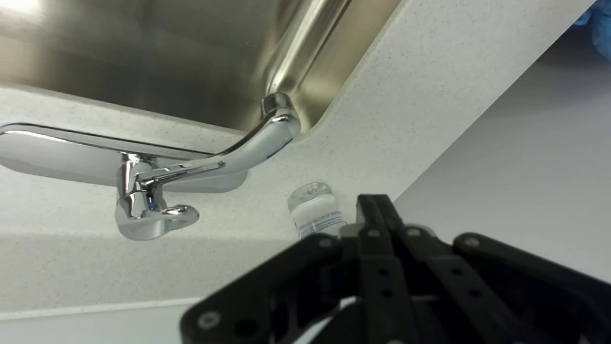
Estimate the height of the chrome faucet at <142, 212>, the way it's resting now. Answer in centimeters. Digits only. 14.5
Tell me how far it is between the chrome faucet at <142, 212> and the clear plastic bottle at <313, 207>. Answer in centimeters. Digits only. 25.6
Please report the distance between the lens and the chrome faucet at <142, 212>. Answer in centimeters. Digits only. 31.9
